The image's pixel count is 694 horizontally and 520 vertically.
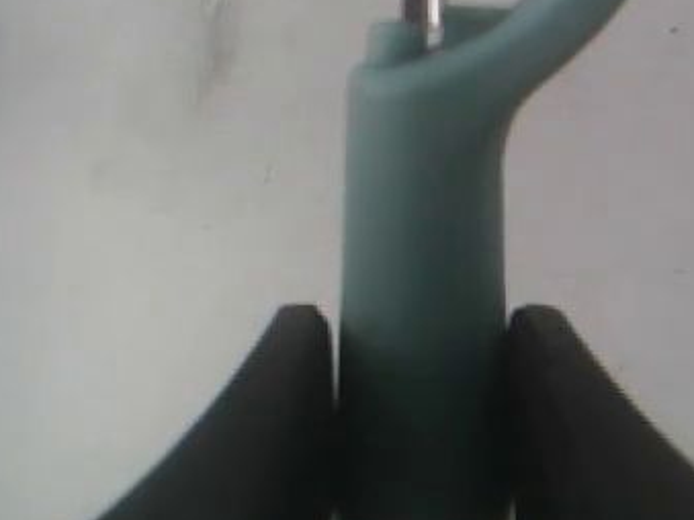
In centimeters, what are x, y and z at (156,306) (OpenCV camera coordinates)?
(-4.7, 1.1, 25.5)

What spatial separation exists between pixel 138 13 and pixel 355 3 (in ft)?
0.18

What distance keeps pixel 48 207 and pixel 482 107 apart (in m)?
0.17

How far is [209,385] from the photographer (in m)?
0.26

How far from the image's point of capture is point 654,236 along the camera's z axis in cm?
22.5

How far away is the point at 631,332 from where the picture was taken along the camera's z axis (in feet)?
0.75

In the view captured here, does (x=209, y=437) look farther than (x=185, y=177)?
No

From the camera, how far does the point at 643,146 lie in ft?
0.73

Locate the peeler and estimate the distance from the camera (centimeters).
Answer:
(424, 310), 11.4 centimeters

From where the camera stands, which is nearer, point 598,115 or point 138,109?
point 598,115

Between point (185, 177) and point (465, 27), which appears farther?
point (185, 177)

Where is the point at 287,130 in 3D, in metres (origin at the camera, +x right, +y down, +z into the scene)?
(-0.014, -0.031, 0.240)

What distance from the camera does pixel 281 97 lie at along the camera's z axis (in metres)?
0.24

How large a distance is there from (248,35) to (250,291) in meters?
0.06

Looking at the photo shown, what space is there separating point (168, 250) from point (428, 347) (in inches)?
5.81

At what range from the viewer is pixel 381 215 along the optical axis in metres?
0.11

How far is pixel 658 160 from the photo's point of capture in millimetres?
222

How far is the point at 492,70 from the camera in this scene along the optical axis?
10.9 centimetres
